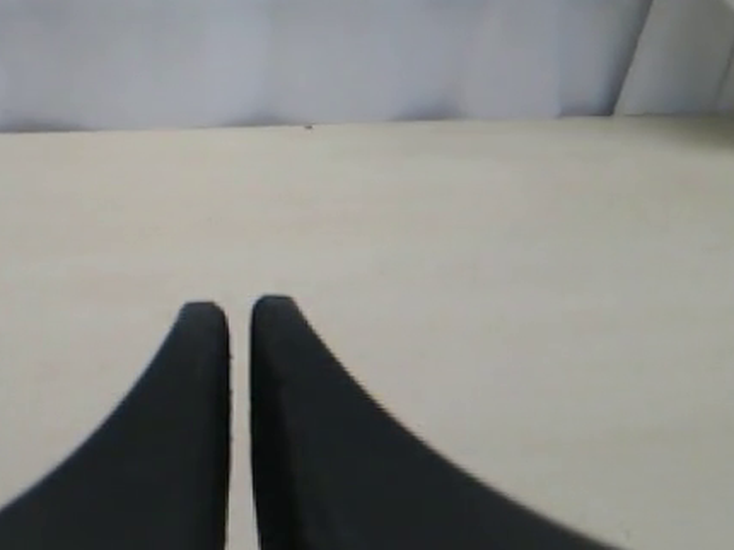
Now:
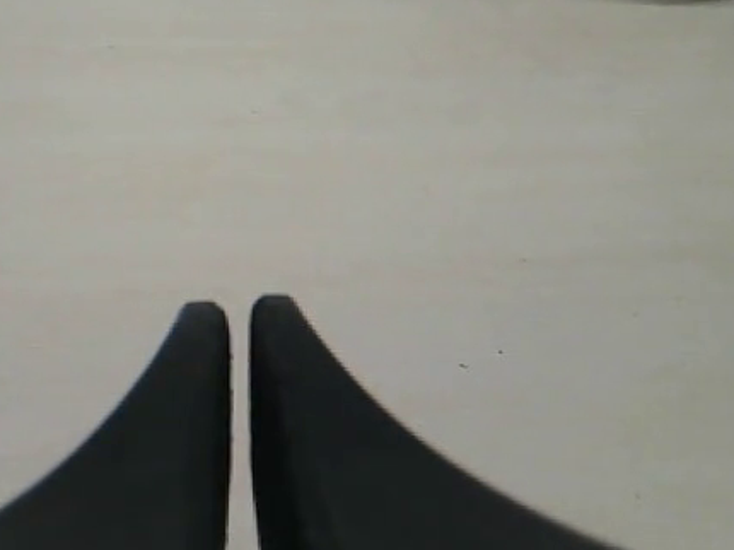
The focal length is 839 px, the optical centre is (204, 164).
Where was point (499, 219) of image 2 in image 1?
[616, 395]
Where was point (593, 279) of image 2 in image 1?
[724, 460]
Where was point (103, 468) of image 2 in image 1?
on the gripper
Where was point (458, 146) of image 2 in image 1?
[566, 315]
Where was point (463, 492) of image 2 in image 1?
on the gripper
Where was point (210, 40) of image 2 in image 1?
[307, 210]
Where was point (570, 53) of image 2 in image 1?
[676, 214]
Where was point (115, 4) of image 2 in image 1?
[214, 177]
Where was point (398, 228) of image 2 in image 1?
[510, 404]
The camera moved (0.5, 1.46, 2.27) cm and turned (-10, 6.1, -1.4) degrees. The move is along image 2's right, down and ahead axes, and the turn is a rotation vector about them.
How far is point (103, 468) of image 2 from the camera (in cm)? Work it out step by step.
Match in image 1: it moves with the camera, so can't triangulate
Depth ≈ 7.3 cm
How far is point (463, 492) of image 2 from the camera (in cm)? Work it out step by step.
Match in image 1: it moves with the camera, so can't triangulate
Depth ≈ 6.7 cm
